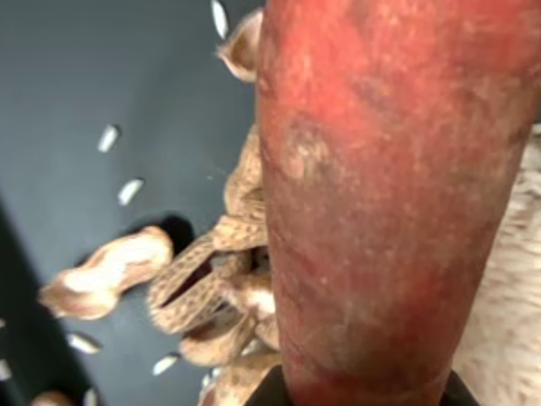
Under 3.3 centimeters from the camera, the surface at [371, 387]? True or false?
False.
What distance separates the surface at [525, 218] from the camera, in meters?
Roughly 0.108 meters.
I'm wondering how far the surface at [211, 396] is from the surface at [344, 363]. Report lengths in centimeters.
Roughly 6.7 centimeters.
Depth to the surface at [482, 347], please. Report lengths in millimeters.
Roughly 115 millimeters.
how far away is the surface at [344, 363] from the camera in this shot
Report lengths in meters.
Roughly 0.068 meters.
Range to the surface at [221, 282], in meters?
Roughly 0.117 meters.
